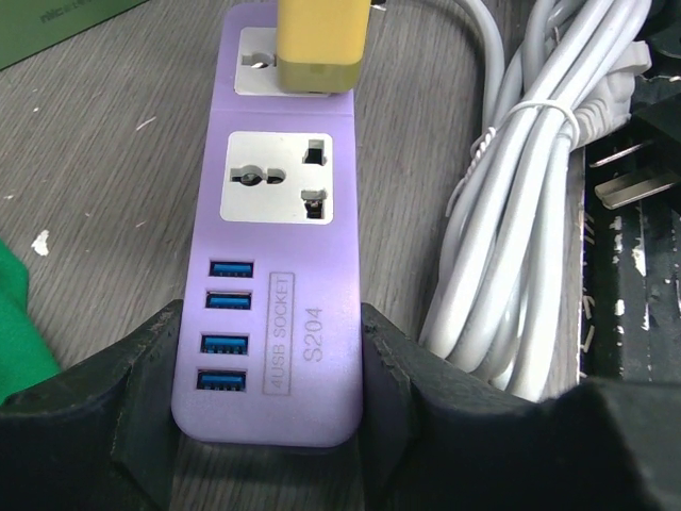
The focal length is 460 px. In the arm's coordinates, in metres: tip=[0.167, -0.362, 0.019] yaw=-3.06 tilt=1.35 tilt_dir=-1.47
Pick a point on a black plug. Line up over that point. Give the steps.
Black plug: at (665, 160)
Where the gripper would land: (267, 313)
Error right in the picture ≈ 0.131 m
Error up in the picture ≈ 0.044 m
Picture right, in the arm's axes = (cos(yaw), sin(yaw)) = (cos(-3.06), sin(-3.06)) = (-0.997, -0.082)
Picture up, in the arm's axes = (-sin(yaw), cos(yaw)) = (0.082, -0.997)
Move = error right · picture right + error up · picture up = 0.131 · (-0.997, -0.082) + 0.044 · (0.082, -0.997) = (-0.127, -0.055) m
Target = tip + move = (0.167, -0.362) + (-0.127, -0.055) = (0.040, -0.417) m
Length of the move = √((-0.127)² + (-0.055)²) = 0.138 m
Already lined up (within 0.02 m)? 0.138 ≥ 0.02, so no
